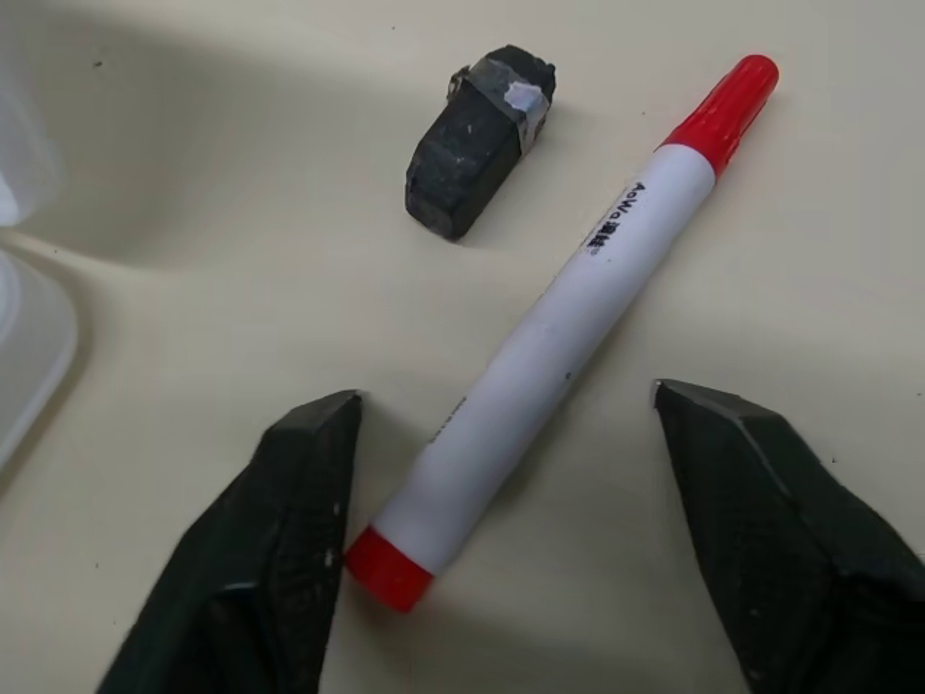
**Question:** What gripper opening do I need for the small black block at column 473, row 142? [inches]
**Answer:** 0.7 inches

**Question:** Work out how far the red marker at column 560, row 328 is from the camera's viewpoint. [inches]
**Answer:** 3.7 inches

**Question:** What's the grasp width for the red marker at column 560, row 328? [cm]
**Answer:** 1.3 centimeters

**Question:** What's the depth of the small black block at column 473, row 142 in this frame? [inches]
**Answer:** 4.0 inches

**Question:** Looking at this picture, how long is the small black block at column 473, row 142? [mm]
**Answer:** 38 millimeters

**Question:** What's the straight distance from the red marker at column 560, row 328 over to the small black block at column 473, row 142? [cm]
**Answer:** 3.7 centimeters

